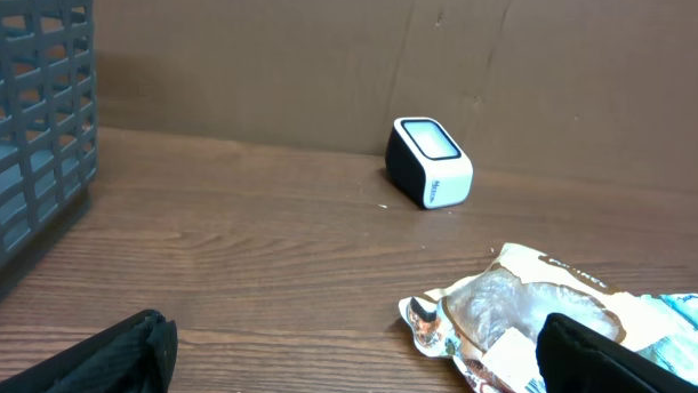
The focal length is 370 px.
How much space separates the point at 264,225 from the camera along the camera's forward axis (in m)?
0.415

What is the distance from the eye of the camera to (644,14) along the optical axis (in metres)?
0.569

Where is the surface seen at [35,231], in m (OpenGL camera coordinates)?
(-0.244, -0.027, -0.284)

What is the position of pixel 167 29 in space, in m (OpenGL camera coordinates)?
(-0.258, 0.238, -0.525)

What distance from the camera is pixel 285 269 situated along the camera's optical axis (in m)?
0.360

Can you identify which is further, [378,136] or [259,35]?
[378,136]

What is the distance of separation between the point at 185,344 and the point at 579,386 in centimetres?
26.6

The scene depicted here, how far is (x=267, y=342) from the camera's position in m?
0.286

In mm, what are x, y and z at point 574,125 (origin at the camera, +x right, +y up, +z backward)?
(397, 126, -653)

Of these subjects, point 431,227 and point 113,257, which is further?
point 431,227

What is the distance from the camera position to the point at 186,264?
0.341 meters

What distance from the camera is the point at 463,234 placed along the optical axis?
0.469 metres

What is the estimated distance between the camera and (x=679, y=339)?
1.074 feet

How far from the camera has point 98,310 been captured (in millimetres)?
282

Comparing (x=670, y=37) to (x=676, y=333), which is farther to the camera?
(x=670, y=37)

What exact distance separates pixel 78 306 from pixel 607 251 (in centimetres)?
59.4

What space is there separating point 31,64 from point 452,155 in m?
0.453

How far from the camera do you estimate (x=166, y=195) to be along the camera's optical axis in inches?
17.01

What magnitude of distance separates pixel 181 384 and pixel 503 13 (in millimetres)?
607

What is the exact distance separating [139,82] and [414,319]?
523 mm

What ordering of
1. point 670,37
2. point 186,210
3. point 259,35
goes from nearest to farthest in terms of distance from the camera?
1. point 186,210
2. point 259,35
3. point 670,37

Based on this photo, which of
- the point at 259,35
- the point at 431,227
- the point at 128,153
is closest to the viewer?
the point at 431,227

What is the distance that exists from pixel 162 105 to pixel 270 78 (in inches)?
6.84
